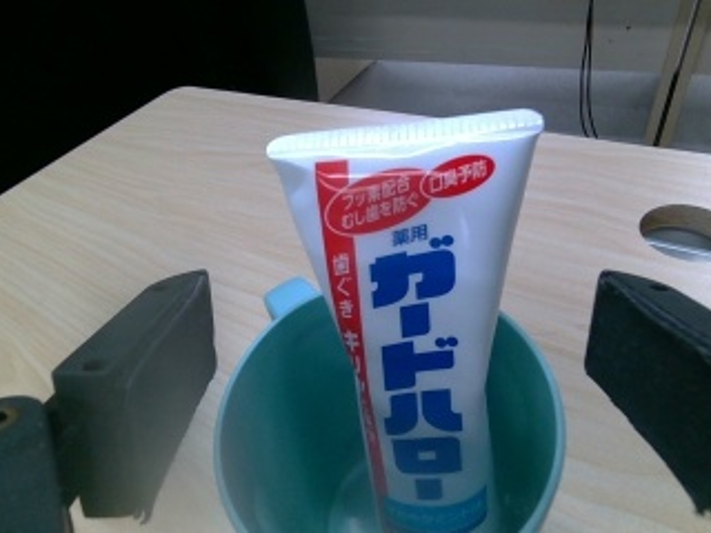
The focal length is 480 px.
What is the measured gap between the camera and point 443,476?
121 mm

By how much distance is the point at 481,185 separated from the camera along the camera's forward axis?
0.292 feet

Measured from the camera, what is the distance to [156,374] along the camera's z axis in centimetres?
7.3

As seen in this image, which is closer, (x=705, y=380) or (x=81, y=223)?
(x=705, y=380)

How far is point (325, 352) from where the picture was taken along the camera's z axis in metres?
0.16

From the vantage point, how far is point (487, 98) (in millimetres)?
1372

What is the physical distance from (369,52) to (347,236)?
1593mm

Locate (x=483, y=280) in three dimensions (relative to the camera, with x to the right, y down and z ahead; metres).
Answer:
(0.026, 0.003, 0.099)

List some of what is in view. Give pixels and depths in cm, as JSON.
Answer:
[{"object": "table", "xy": [54, 243], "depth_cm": 38.7}, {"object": "teal mug", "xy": [276, 443], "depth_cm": 15.3}, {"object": "toothpaste tube", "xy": [421, 334], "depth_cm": 10.5}]

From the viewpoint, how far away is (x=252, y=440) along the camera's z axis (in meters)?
0.14

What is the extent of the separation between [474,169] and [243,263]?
258 millimetres

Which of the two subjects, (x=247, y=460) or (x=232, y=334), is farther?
(x=232, y=334)

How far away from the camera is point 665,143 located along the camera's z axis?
131.2 cm

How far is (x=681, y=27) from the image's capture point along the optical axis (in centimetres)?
108.9

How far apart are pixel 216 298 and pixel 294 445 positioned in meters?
0.16

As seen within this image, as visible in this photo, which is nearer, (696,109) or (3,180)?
(3,180)

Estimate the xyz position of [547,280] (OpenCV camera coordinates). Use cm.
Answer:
(10.7, 0.8, 26.9)

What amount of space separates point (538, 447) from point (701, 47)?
4.452 ft
